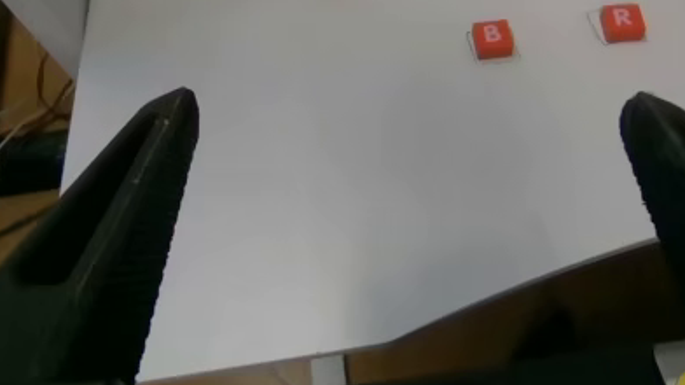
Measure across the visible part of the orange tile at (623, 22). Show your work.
True size: about 3.4 cm
Opposite edges: (601, 24), (643, 21)
Size in pixels = sqrt((643 - 601)^2 + (24 - 21)^2) = 42 px
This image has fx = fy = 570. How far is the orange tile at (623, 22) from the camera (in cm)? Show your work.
Distance from the camera = focal length * true size / size in pixels = 570 * 3.4 / 42 = 46.1 cm
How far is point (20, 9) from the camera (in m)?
0.483
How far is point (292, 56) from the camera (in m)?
0.507
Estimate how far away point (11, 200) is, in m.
1.289
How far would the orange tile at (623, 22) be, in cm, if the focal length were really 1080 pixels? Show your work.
Distance from the camera = focal length * true size / size in pixels = 1080 * 3.4 / 42 = 87.4 cm
